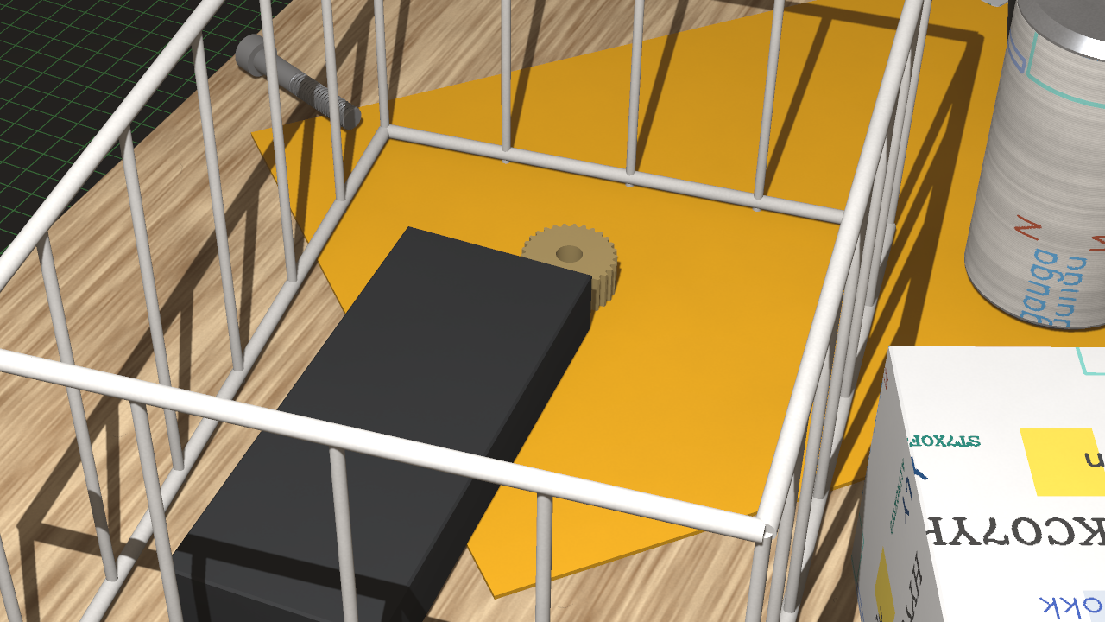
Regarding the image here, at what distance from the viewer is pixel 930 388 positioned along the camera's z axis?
0.544 meters

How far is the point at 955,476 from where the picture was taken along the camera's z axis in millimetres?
519

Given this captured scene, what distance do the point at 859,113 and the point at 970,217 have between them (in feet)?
0.247

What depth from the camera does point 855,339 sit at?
646 millimetres

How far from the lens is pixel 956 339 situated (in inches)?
27.41

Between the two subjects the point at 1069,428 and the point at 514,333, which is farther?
the point at 514,333

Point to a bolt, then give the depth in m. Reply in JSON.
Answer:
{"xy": [293, 80], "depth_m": 0.790}

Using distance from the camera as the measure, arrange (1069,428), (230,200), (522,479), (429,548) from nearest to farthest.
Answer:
1. (522,479)
2. (1069,428)
3. (429,548)
4. (230,200)

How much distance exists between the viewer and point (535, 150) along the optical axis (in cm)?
77.6

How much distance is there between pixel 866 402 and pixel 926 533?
169mm

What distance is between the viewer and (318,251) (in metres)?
0.720

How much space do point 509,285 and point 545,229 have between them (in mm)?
48

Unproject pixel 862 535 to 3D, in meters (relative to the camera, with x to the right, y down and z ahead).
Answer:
(0.095, 0.069, 0.598)

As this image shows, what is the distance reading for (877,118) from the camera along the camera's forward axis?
1.781ft

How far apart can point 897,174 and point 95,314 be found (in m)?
0.297

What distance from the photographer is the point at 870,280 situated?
27.23 inches

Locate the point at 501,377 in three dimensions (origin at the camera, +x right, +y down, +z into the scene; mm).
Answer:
(-17, 22, 640)

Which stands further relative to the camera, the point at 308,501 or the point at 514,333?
the point at 514,333
